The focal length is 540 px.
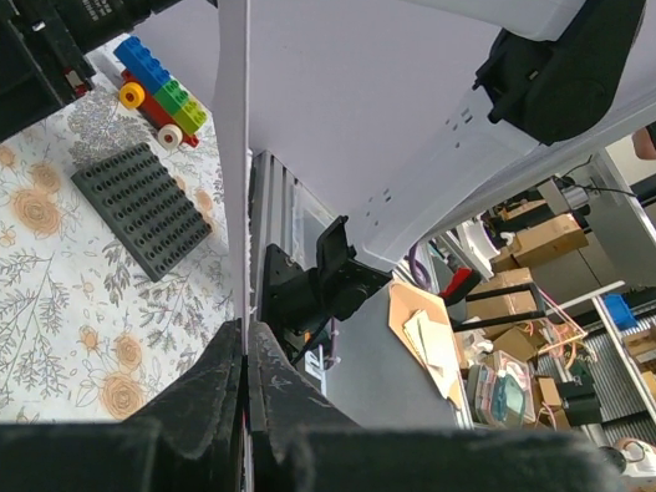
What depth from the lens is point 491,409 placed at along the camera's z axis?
9.274 feet

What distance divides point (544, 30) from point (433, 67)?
0.41 metres

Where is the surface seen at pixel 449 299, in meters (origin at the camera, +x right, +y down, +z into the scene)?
(0.267, 0.121, 1.244)

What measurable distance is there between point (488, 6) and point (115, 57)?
1.480ft

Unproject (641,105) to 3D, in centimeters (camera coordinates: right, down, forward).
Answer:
(44.5, -20.1, 84.2)

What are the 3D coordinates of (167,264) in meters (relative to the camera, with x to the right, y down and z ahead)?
(-0.160, 0.018, 0.517)

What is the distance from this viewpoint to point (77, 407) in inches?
14.51

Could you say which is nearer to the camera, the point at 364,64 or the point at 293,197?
the point at 364,64

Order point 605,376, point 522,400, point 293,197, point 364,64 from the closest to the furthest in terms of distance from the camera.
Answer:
point 364,64, point 293,197, point 522,400, point 605,376

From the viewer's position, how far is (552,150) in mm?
896

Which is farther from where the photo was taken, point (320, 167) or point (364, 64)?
point (320, 167)

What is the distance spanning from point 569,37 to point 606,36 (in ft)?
0.07

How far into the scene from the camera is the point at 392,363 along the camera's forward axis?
0.87 meters

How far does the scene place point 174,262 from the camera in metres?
0.53

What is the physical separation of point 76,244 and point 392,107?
55.1cm

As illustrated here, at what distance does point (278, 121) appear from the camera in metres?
0.84

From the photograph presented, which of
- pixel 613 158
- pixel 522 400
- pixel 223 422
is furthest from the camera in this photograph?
pixel 522 400

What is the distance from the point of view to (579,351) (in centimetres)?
430.6

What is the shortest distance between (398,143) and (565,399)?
3.38m

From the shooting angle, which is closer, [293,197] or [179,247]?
[179,247]

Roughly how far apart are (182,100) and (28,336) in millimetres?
358

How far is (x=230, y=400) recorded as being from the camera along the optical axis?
0.09 metres

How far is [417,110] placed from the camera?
850 mm
